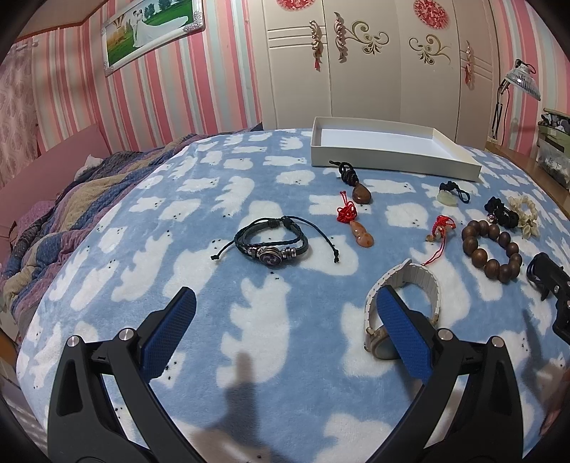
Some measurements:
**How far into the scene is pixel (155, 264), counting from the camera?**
20.1 centimetres

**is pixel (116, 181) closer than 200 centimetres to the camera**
Yes

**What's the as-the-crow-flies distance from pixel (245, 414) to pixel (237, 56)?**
201.0 centimetres

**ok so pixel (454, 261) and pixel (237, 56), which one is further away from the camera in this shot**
Pixel (237, 56)

